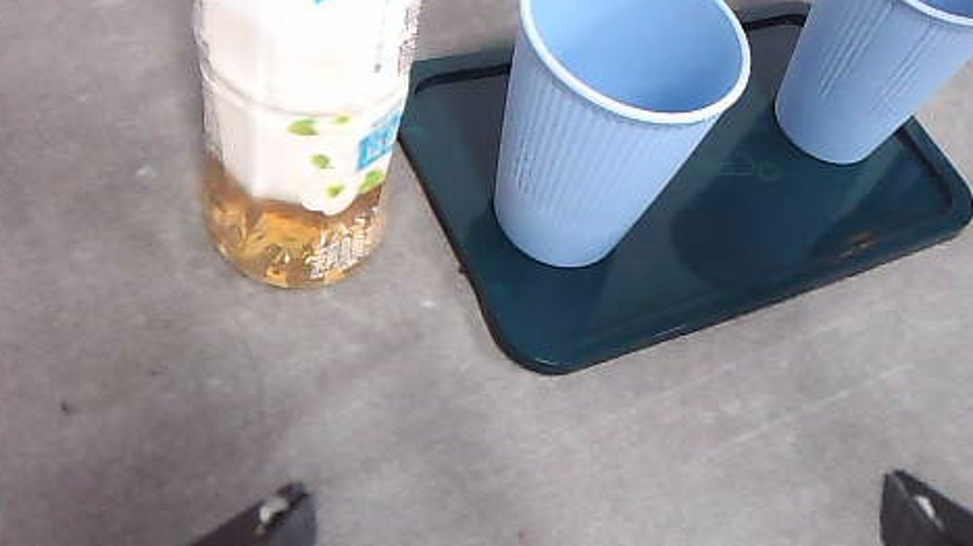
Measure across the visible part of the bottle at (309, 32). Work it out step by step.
Real size ≈ 6.0 cm
Endpoints: (196, 32), (415, 32)
Size in the image = 415 − 196 = 219 px
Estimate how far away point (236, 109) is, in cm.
28.4
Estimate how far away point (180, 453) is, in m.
0.32
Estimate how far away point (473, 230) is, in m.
0.39
